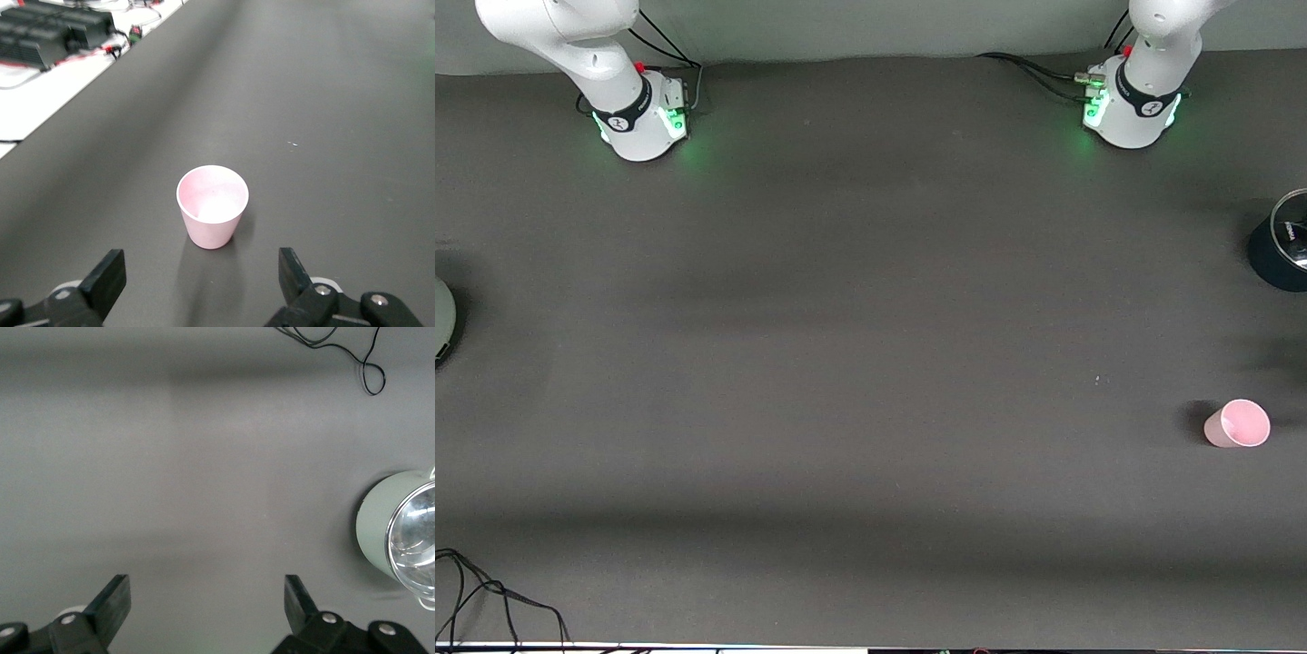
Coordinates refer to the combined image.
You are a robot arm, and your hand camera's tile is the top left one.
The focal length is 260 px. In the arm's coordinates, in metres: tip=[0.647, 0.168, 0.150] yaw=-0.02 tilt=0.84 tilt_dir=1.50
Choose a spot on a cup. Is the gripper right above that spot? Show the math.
Cup: pixel (212, 206)
Spot straight below the gripper: (204, 322)
Gap right in the picture ≈ 0.007 m
Gap up in the picture ≈ 0.128 m
Picture right, in the arm's axes = (cos(yaw), sin(yaw)) = (cos(-0.02), sin(-0.02)) = (1.000, -0.020)
Picture up, in the arm's axes = (-sin(yaw), cos(yaw)) = (0.020, 1.000)
Move = gap right * picture right + gap up * picture up = 0.007 * (1.000, -0.020) + 0.128 * (0.020, 1.000) = (0.010, 0.128) m
New position = tip + move = (0.647, 0.168) + (0.010, 0.128) = (0.657, 0.296) m
Distance to move = sqrt(0.010^2 + 0.128^2) = 0.128 m
Lined up (within 0.02 m)? 0.128 >= 0.02, so no
